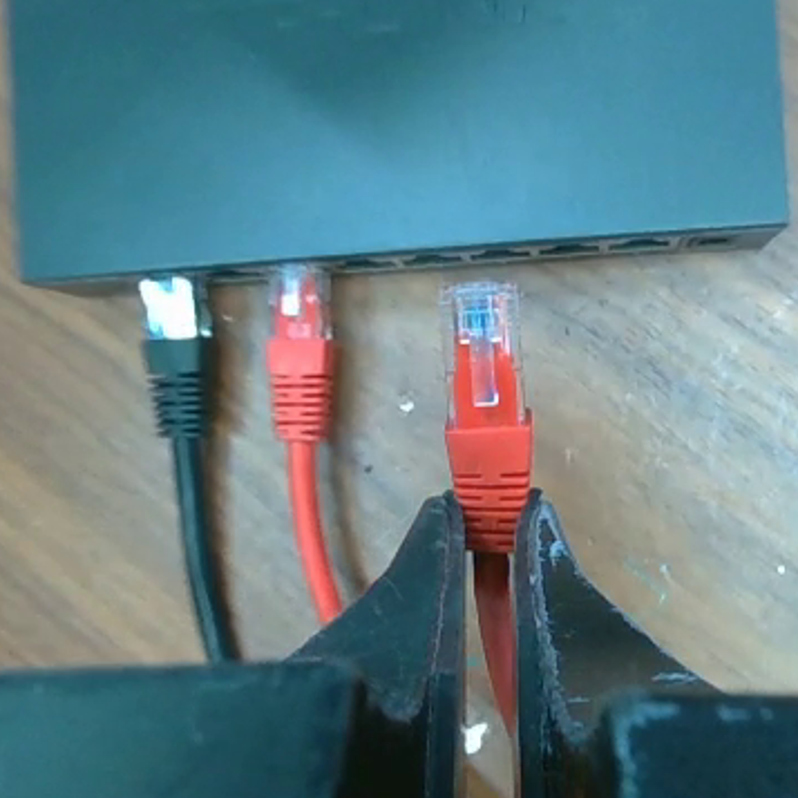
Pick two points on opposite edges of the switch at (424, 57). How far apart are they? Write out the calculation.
True span ≈ 15.7 cm
Edges: (13, 76), (779, 41)
Apparent span = √((779 − 13)² + (76 − 41)²) = 767 px
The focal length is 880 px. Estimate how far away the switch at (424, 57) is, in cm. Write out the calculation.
Distance = focal length × true span ÷ apparent span = 880 × 15.7 ÷ 767 = 18.0 cm
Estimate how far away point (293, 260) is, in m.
0.179
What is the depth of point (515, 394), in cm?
12.9
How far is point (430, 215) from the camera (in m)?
0.175
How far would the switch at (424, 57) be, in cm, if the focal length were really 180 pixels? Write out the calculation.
Distance = focal length × true span ÷ apparent span = 180 × 15.7 ÷ 767 = 3.7 cm
